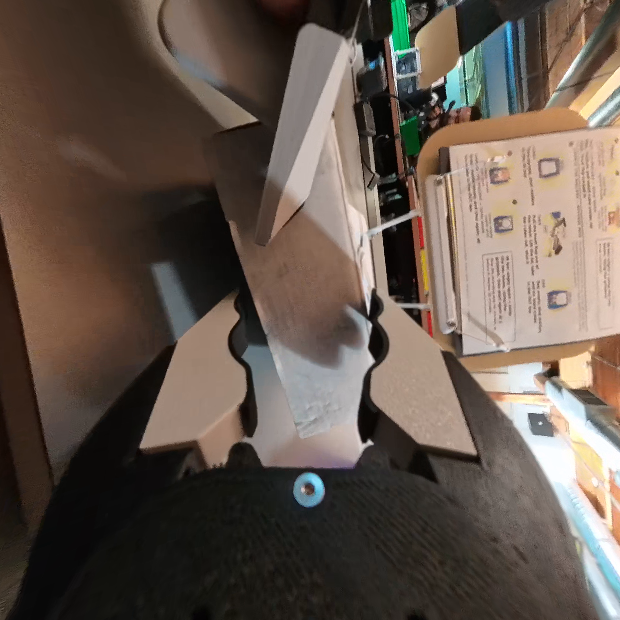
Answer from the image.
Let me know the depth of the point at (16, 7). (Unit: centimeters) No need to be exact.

approximately 9 centimeters

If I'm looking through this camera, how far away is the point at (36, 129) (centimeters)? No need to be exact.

approximately 10 centimeters

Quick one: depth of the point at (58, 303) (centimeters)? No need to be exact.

approximately 10 centimeters

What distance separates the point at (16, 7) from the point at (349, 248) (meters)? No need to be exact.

approximately 0.15 meters

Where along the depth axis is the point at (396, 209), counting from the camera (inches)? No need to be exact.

approximately 79 inches

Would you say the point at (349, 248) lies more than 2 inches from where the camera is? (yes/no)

yes

